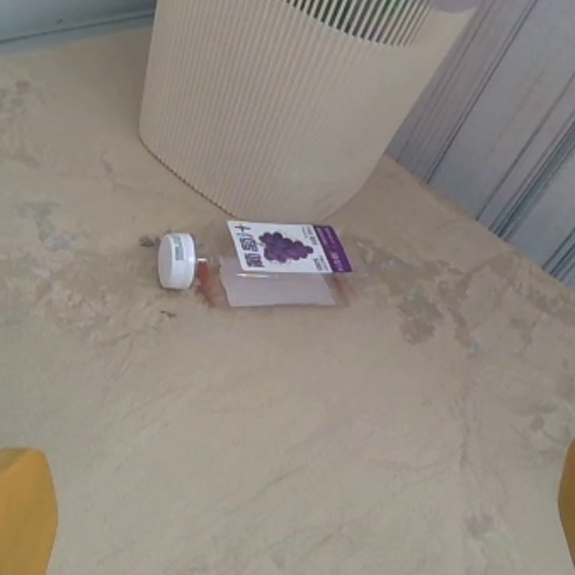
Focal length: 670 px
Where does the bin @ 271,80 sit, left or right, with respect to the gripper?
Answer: Left
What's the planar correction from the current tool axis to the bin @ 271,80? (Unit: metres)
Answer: Left: 0.021 m, down: 0.041 m
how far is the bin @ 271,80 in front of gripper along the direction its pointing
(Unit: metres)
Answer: About 0.401 m
